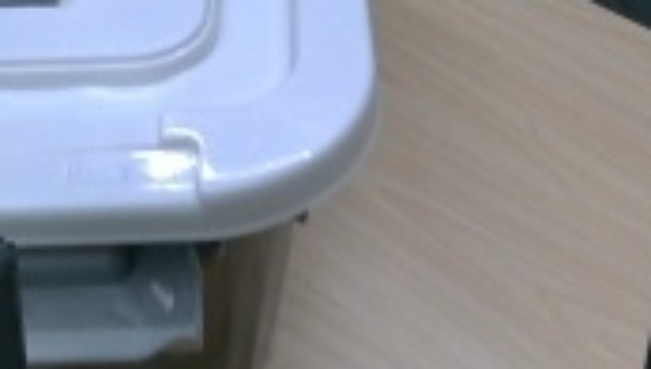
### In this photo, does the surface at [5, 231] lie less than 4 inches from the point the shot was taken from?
No

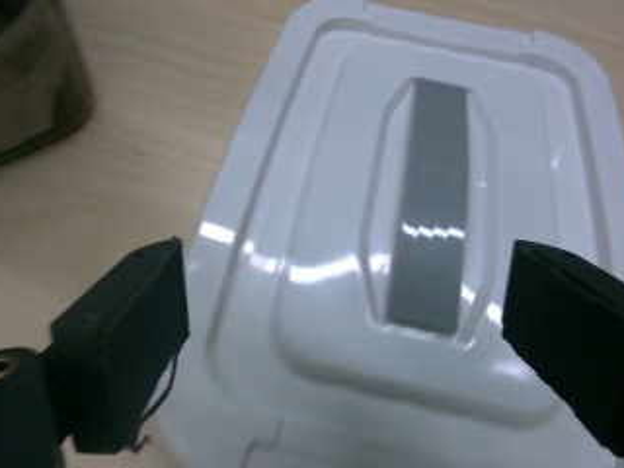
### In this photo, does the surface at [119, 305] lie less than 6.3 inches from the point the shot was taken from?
Yes

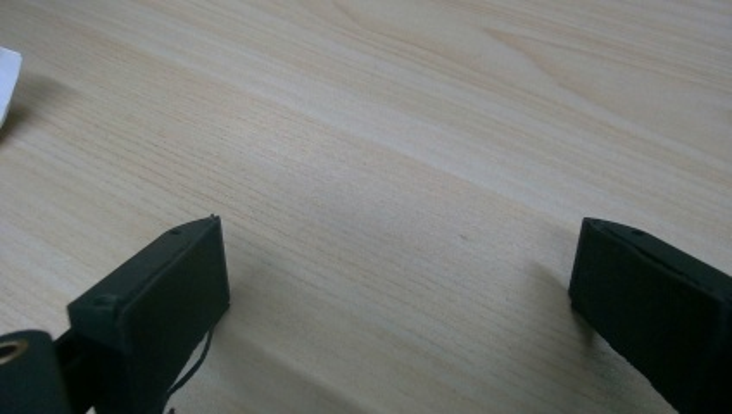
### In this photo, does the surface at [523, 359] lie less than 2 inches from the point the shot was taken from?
No

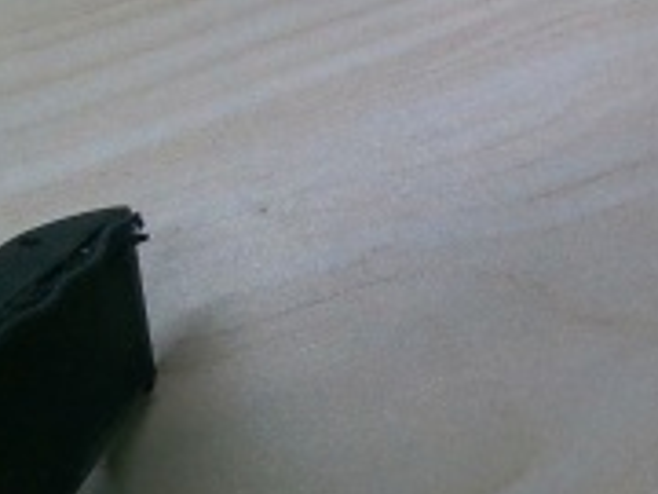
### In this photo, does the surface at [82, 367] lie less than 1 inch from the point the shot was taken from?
No

